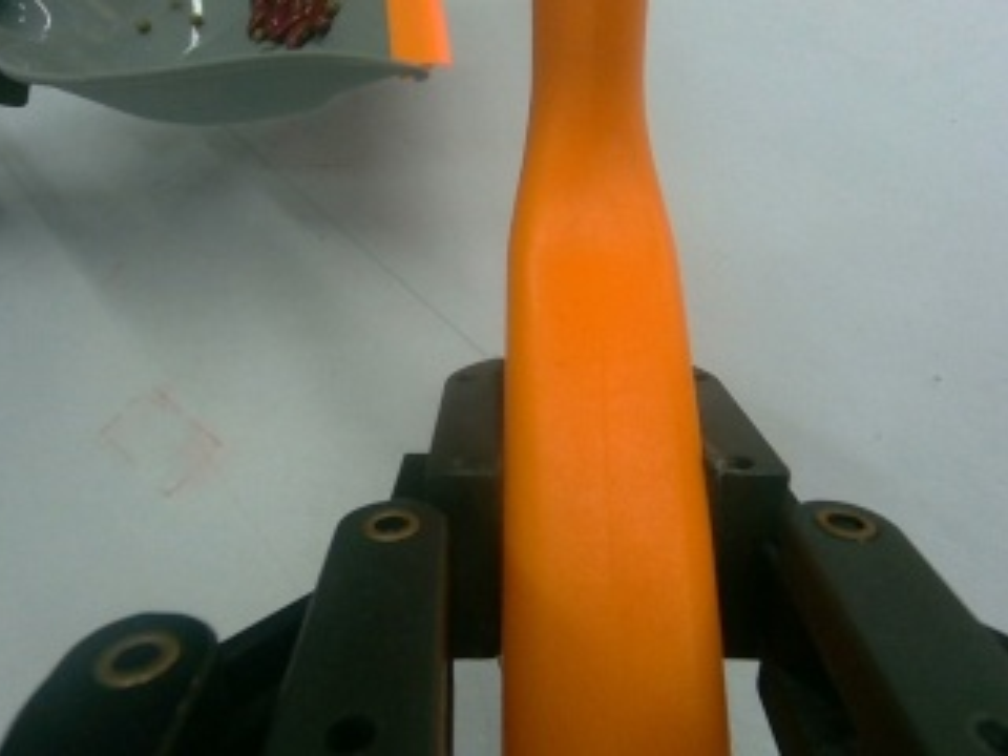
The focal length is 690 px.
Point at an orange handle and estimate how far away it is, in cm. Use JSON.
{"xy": [612, 622], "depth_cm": 7.0}
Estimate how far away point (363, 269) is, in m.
0.27
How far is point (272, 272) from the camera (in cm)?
27.2
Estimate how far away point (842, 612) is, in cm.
5.9
